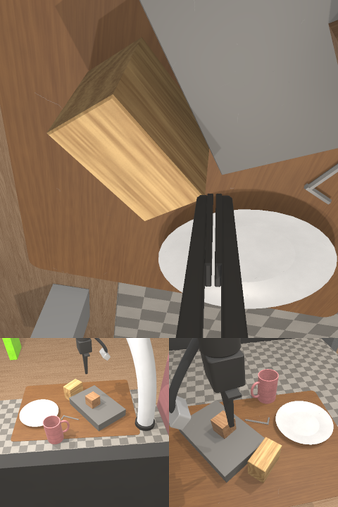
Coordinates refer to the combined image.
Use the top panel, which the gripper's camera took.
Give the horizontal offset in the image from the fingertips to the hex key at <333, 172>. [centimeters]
right by 10 cm
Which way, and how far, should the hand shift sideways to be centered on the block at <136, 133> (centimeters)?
left by 5 cm
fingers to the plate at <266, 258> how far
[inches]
about 13 in
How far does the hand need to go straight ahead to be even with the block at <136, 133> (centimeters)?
about 9 cm
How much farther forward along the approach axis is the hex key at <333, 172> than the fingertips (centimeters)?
about 15 cm
